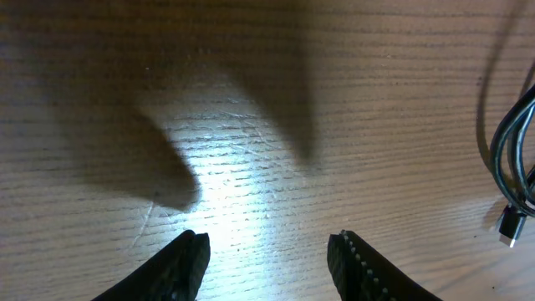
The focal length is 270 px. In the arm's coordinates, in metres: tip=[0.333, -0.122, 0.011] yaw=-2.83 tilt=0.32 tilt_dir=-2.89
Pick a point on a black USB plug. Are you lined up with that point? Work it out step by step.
Black USB plug: pixel (513, 221)
Going straight down, the gripper lands at: (250, 208)
Error right in the image: about 0.176 m
Error up in the image: about -0.047 m
Image right, in the arm's axes = (cos(yaw), sin(yaw)) = (cos(-2.83), sin(-2.83)) = (-0.952, -0.307)
Image up, in the arm's axes = (-sin(yaw), cos(yaw)) = (0.307, -0.952)
Move = error right * image right + error up * image up = 0.176 * (-0.952, -0.307) + (-0.047) * (0.307, -0.952) = (-0.182, -0.009) m
Target = tip + move = (0.333, -0.122) + (-0.182, -0.009) = (0.151, -0.131) m
Distance to move = sqrt((-0.182)^2 + (-0.009)^2) = 0.182 m
Lined up (within 0.02 m)? 0.182 >= 0.02, so no
